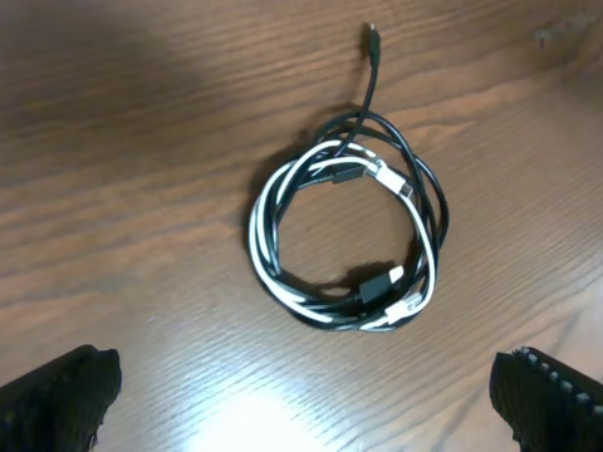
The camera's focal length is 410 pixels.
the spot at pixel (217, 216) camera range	250 millimeters.
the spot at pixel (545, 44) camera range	349 millimeters.
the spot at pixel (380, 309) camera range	259 millimeters.
